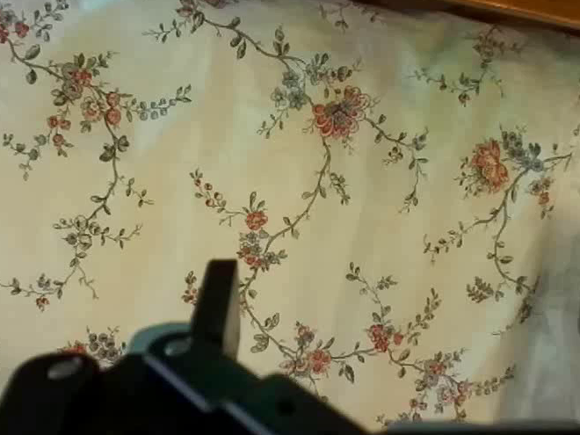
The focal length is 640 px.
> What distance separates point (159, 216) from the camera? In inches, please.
The depth is 17.0 inches.
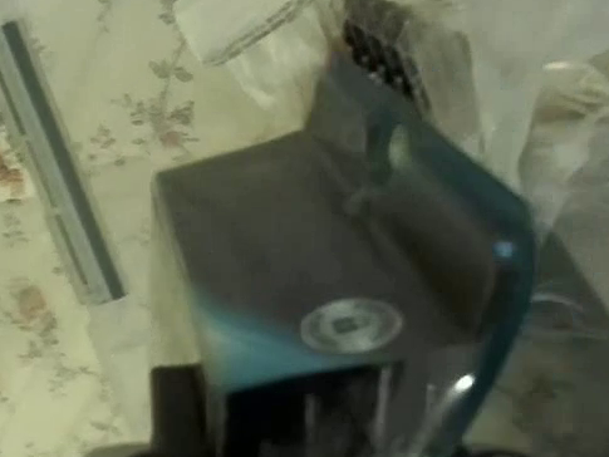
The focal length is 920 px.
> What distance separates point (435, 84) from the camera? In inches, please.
The depth is 14.1 inches.
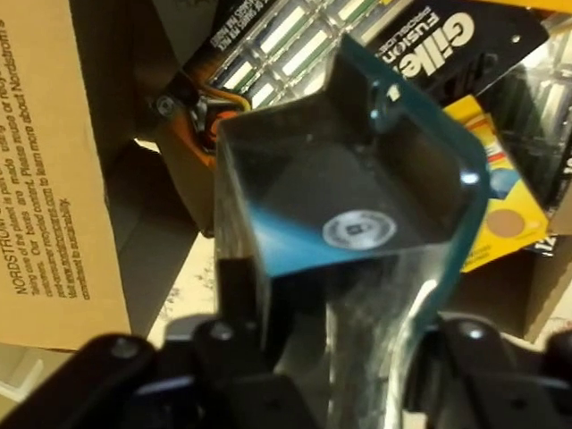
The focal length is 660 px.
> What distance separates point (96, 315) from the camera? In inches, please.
The depth is 14.4 inches.
